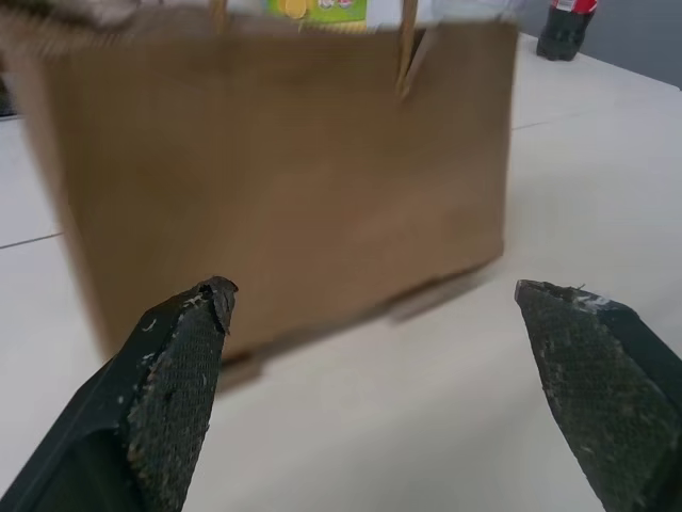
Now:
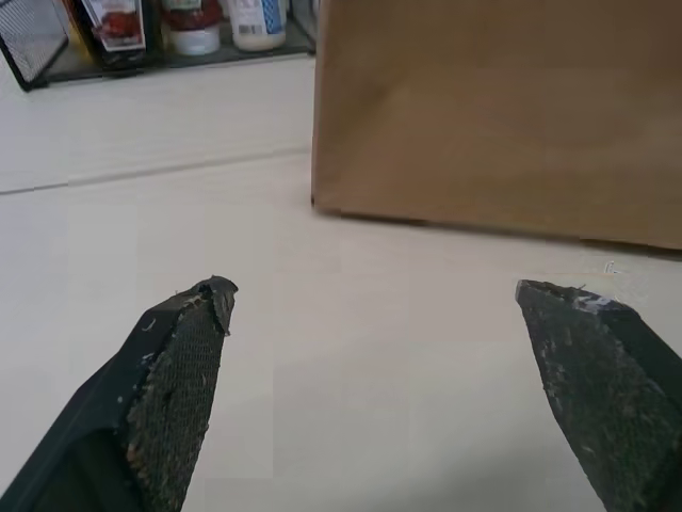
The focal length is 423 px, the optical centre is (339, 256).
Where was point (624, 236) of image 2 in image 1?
[435, 276]
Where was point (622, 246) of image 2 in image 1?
[438, 280]
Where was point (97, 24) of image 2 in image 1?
out of view
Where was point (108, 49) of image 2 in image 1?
out of view
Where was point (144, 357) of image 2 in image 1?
on the gripper
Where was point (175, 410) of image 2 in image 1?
on the gripper
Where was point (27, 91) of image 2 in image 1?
out of view
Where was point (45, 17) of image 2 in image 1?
out of view
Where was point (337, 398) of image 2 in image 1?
[203, 466]
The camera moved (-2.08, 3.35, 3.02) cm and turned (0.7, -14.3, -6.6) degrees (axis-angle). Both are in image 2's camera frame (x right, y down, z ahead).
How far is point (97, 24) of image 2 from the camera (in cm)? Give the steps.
In image 1: out of view, so can't triangulate
Estimated depth ≈ 38.3 cm
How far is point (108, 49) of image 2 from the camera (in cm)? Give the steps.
In image 1: out of view, so can't triangulate
Estimated depth ≈ 39.5 cm
